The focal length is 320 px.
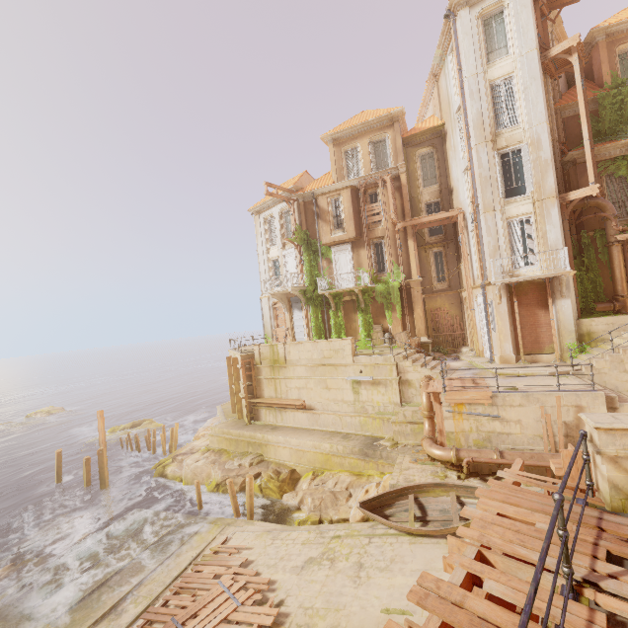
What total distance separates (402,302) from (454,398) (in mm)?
11172

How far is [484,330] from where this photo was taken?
19762mm

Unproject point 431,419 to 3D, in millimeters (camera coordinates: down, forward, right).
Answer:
(4884, 14710, 5502)

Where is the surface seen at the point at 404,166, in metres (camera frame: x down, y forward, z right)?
(-10.60, 22.59, 6.49)

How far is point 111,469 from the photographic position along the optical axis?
89.6ft

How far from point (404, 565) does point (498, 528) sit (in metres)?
8.16

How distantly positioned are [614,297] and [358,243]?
15.4m

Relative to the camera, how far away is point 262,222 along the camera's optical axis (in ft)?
97.1

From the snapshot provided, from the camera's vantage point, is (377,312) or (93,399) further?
(93,399)

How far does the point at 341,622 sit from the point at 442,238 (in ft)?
74.0

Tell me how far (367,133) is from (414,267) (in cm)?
1086

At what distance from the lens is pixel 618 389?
13.3 meters

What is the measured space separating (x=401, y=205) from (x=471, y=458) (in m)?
17.5

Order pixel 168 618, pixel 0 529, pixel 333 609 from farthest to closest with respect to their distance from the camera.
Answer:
pixel 0 529 → pixel 168 618 → pixel 333 609

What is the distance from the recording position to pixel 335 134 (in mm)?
24596

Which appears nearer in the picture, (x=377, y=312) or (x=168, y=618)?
(x=168, y=618)

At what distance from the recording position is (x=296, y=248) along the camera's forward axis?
2586 cm

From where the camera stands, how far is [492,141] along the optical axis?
56.8ft

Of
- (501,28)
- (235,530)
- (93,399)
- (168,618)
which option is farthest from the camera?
(93,399)

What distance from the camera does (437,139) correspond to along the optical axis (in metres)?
23.5

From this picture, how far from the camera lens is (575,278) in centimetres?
1630

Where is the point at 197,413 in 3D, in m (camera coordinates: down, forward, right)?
(13.56, 43.39, -15.87)

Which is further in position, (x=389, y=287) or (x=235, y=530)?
(x=389, y=287)
